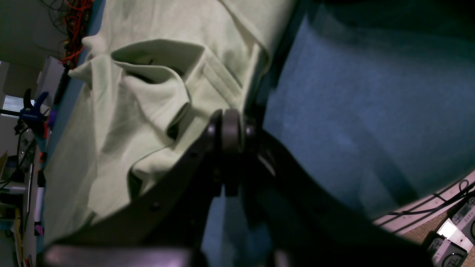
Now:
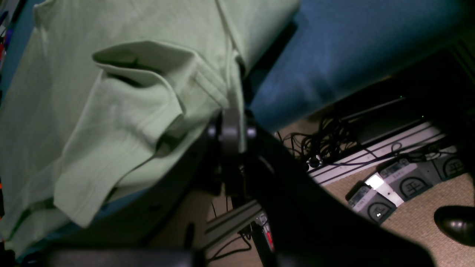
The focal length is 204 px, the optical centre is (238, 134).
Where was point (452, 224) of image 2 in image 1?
out of view
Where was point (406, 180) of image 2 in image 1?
out of view
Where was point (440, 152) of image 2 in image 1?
out of view
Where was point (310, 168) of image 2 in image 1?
hidden
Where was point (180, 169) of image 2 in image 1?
on the gripper
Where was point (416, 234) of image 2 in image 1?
out of view
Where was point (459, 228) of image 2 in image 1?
out of view
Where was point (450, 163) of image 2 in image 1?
out of view
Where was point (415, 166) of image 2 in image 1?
out of view
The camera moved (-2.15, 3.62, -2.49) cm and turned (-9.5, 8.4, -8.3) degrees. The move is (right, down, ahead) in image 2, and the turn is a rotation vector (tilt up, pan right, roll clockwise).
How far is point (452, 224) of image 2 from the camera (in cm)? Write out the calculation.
Same point in image 1: out of view, so can't triangulate
Depth ≈ 56.4 cm
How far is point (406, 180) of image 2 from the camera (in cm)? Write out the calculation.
Same point in image 1: out of view, so can't triangulate
Depth ≈ 63.5 cm
